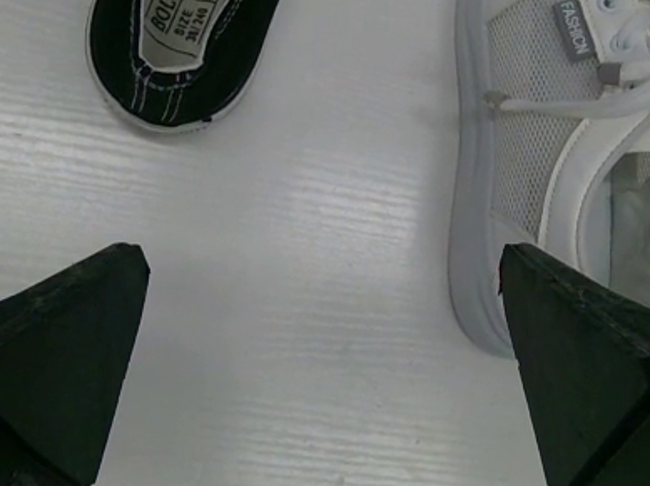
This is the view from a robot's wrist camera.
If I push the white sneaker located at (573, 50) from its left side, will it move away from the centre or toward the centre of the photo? away from the centre
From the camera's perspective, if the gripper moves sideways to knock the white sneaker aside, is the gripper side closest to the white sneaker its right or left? right
